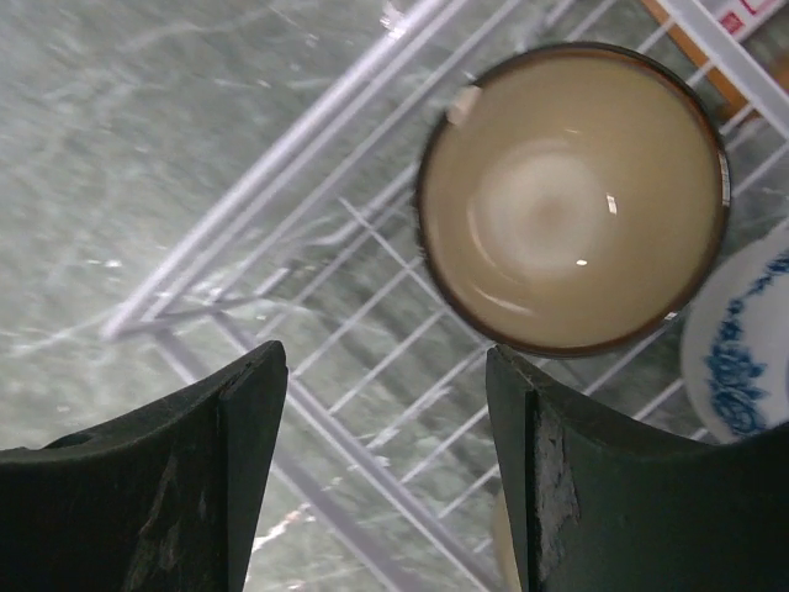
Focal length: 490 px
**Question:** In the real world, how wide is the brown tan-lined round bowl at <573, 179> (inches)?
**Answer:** 4 inches

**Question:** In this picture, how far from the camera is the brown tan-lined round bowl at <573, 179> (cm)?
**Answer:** 19 centimetres

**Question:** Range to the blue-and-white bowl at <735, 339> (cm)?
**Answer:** 21 centimetres

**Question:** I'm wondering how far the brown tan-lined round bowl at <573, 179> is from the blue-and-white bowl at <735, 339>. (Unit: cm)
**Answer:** 10 centimetres

